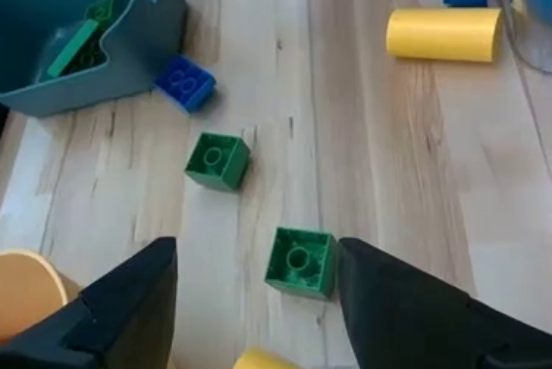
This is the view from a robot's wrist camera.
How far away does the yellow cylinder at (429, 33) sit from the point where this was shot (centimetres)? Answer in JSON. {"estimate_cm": 28.3}
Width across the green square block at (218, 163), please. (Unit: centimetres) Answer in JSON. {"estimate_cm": 3.9}
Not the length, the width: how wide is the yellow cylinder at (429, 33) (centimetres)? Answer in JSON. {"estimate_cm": 2.9}
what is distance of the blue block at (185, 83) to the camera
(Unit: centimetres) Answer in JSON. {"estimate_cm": 36.8}
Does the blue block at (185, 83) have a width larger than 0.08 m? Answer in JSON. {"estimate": false}
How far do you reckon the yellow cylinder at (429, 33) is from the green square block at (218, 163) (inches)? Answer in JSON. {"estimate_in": 6.0}
